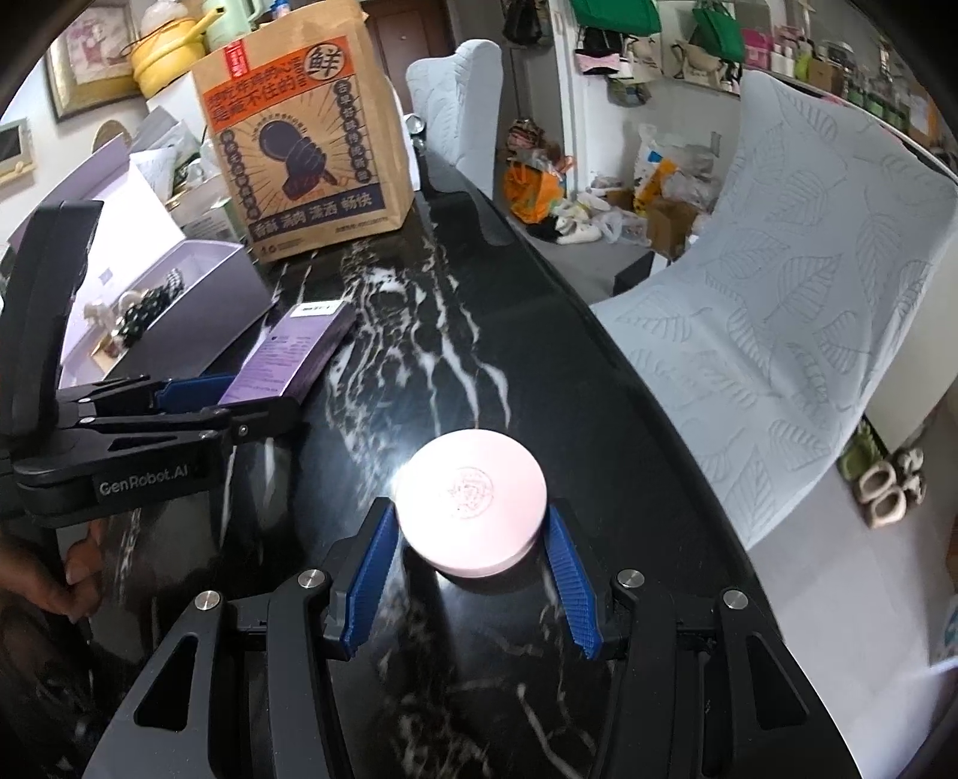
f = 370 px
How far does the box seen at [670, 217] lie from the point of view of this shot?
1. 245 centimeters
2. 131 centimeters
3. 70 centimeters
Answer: 2. 131 centimeters
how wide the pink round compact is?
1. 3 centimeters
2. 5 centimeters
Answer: 2. 5 centimeters
